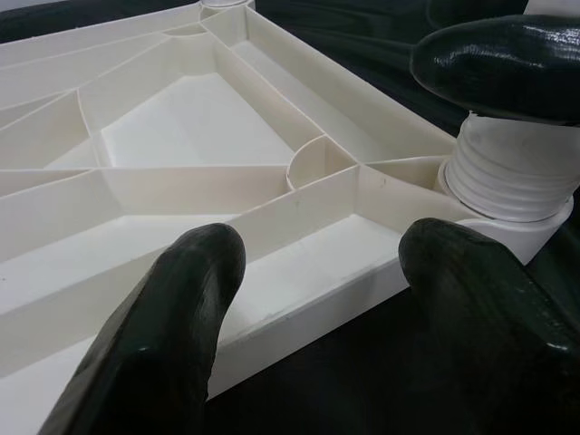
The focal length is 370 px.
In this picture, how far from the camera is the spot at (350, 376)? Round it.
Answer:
The camera is 14 centimeters from the spot at (350, 376).
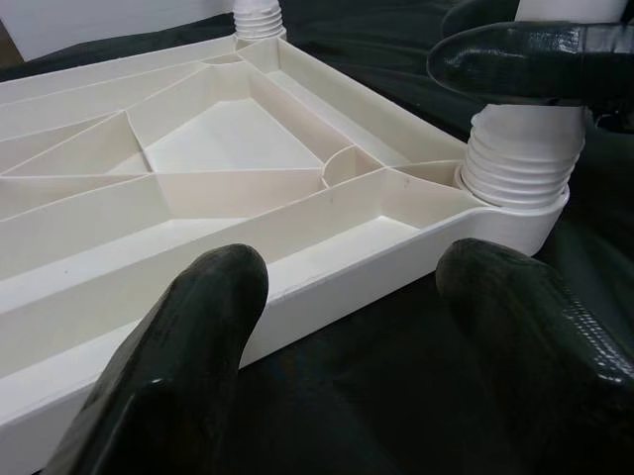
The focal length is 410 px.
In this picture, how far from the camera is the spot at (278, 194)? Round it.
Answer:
The camera is 22 centimeters from the spot at (278, 194).
